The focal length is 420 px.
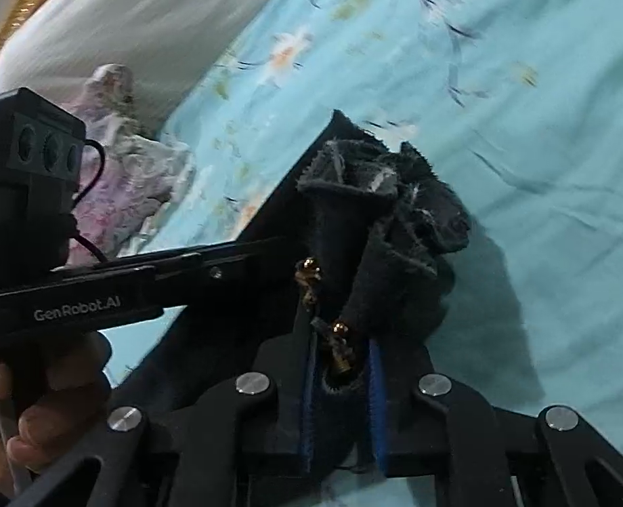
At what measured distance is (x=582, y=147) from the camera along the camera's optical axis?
126mm

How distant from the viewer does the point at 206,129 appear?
1.834ft

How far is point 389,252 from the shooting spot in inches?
3.86

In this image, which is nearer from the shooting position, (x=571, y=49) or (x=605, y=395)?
(x=605, y=395)

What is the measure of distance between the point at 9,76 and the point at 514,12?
2.483ft

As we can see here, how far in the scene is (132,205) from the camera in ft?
1.854

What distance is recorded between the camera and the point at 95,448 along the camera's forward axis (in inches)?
2.48

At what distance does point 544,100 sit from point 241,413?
0.166 meters

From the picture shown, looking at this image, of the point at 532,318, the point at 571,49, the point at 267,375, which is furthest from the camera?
the point at 571,49

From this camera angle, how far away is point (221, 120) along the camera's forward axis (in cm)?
53.6

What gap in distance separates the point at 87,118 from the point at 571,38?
63.0 cm

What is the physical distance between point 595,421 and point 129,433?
0.112 m

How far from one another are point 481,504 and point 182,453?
49mm

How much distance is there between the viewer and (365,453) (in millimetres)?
139

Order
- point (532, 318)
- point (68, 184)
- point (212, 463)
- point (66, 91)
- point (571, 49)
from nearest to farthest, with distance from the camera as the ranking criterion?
point (212, 463) → point (532, 318) → point (571, 49) → point (68, 184) → point (66, 91)

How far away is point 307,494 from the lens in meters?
0.149

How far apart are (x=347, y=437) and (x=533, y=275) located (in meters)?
0.085

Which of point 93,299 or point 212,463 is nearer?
point 212,463

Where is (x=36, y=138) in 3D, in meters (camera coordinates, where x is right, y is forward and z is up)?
(-0.121, 0.148, 0.045)

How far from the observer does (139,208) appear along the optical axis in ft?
1.863

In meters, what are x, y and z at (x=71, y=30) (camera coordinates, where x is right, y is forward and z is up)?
(-0.401, 0.524, 0.341)

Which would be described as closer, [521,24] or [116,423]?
[116,423]

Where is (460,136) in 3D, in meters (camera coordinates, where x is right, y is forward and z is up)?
(0.073, 0.190, 0.056)
